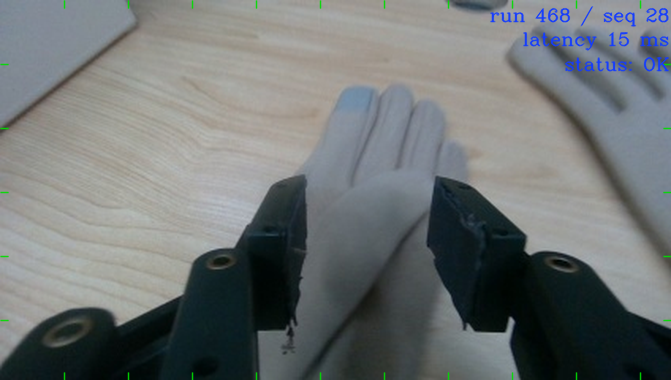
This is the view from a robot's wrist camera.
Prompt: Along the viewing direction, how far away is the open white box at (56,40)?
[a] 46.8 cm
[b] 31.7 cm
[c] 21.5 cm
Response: [c] 21.5 cm

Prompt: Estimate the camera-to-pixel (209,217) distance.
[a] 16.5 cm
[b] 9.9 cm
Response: [a] 16.5 cm

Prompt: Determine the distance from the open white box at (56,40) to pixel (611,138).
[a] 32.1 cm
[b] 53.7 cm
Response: [a] 32.1 cm

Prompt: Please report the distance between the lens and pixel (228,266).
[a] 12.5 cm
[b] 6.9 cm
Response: [b] 6.9 cm

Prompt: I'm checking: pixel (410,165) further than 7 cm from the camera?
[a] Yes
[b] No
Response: [a] Yes

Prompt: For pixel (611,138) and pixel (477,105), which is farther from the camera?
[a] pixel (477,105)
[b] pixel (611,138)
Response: [a] pixel (477,105)

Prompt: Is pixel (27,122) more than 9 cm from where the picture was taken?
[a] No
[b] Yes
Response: [b] Yes

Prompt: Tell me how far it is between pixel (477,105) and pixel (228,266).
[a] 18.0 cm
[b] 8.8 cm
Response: [a] 18.0 cm

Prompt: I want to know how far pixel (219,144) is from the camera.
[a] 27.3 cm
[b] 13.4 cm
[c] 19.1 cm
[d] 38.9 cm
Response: [c] 19.1 cm

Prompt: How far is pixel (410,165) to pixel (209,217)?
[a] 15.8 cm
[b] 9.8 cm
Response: [b] 9.8 cm

